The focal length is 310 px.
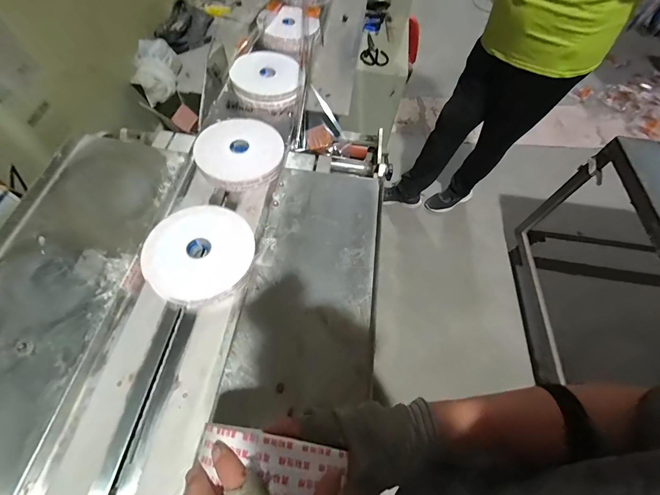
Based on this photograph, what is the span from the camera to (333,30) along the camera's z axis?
972 millimetres

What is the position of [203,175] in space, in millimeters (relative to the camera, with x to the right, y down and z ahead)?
(-262, -148, 643)

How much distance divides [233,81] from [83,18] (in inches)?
14.99

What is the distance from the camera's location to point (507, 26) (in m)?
0.93

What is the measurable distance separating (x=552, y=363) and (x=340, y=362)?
1.20 m

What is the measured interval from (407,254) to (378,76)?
2.698ft

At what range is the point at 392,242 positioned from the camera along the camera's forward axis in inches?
62.64

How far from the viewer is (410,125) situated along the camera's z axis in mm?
1896

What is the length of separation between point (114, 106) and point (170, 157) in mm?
377

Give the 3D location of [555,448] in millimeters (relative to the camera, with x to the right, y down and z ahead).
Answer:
(200, 178, 276)

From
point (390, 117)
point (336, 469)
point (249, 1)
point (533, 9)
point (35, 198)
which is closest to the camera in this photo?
point (336, 469)

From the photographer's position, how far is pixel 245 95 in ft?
2.48

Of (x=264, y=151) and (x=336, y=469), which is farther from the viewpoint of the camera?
(x=264, y=151)

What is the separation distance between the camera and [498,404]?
12.01 inches

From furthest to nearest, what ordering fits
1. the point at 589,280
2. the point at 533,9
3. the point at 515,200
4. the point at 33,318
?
the point at 515,200 → the point at 589,280 → the point at 533,9 → the point at 33,318

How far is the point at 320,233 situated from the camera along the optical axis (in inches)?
22.59

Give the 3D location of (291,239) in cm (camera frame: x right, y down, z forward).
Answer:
(-7.0, -1.5, 56.4)

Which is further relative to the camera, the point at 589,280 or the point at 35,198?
the point at 589,280

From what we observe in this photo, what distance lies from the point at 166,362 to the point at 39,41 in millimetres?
786

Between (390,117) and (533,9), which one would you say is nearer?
(533,9)

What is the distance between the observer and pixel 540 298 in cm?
133.0

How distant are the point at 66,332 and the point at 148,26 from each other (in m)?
0.80

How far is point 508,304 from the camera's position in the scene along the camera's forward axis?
56.44 inches
